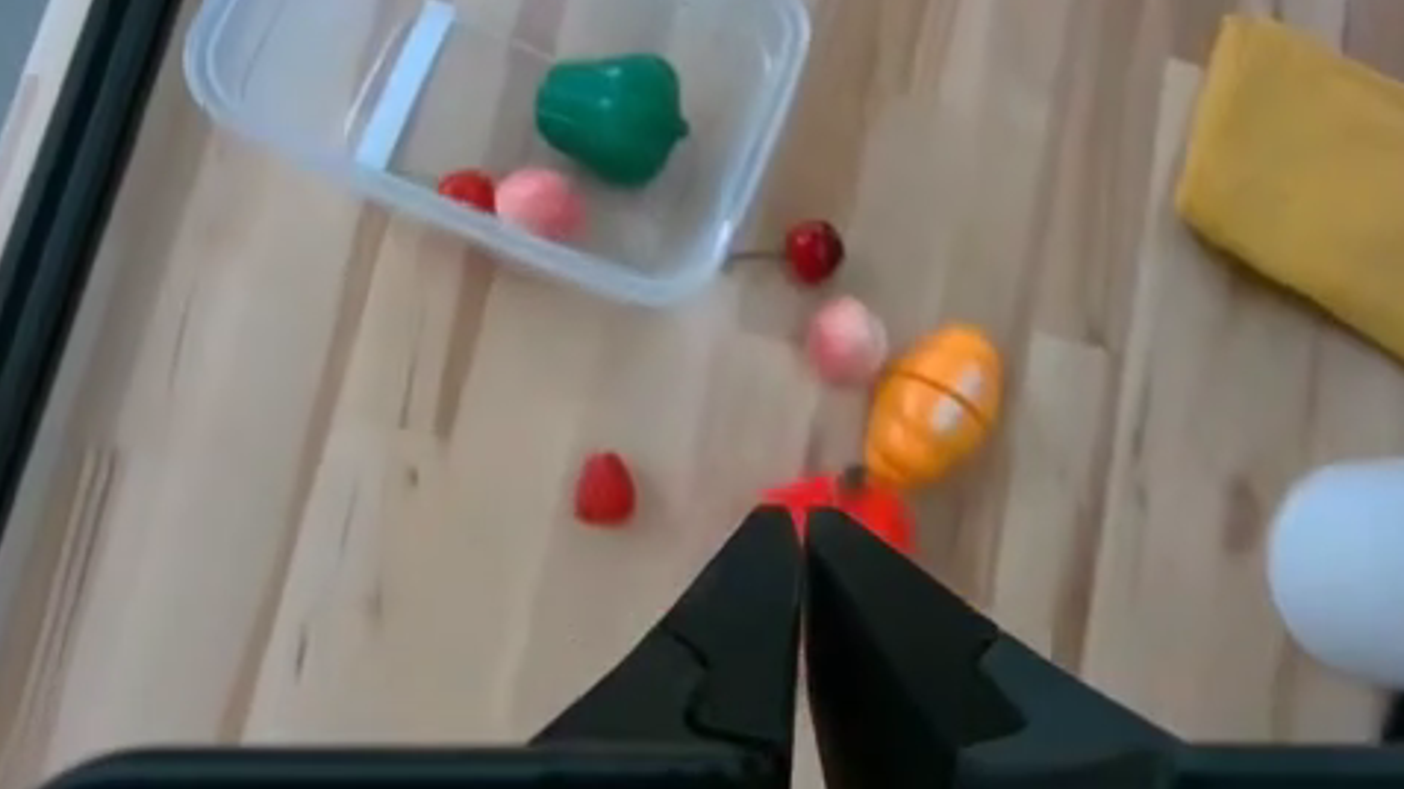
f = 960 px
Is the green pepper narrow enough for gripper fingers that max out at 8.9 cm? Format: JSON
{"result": true}
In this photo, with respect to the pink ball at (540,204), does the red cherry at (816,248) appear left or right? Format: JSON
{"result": "right"}
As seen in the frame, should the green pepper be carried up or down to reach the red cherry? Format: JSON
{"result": "down"}
